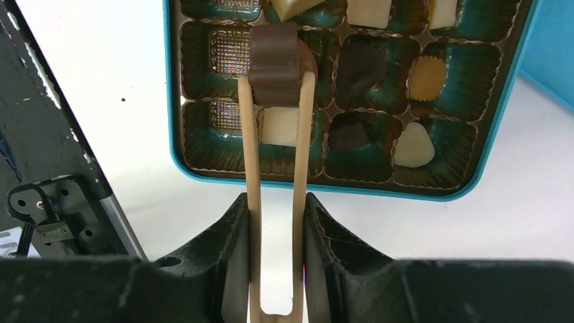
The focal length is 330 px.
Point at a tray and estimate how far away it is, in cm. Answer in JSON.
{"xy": [214, 7], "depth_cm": 18.7}
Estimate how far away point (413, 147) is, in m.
0.210
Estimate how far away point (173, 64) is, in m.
0.172
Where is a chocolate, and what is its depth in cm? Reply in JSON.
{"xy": [361, 61], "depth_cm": 18.8}
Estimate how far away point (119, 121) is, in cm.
24.6
